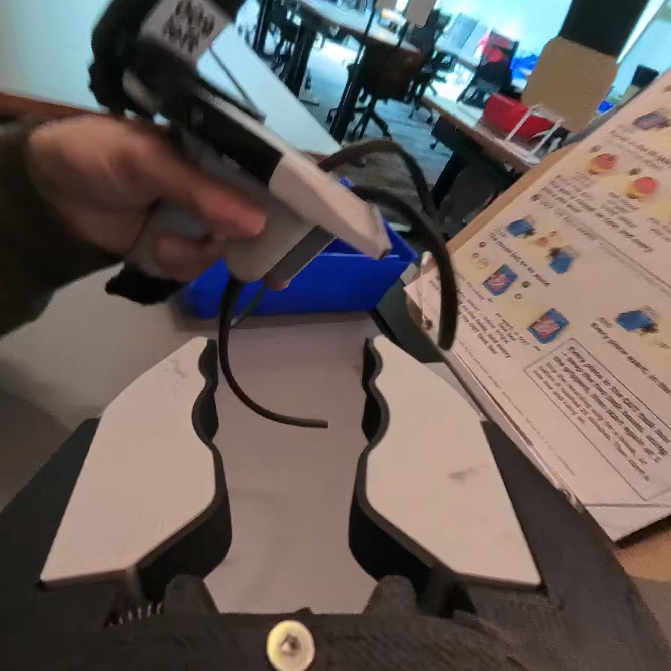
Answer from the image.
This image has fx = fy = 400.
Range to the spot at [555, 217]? 0.41m.
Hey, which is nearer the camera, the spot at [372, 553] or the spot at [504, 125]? The spot at [372, 553].
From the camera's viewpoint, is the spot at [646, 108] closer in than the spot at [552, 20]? Yes.
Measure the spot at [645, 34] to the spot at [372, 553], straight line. 7.44m.
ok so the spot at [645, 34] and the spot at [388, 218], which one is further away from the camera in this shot The spot at [645, 34].
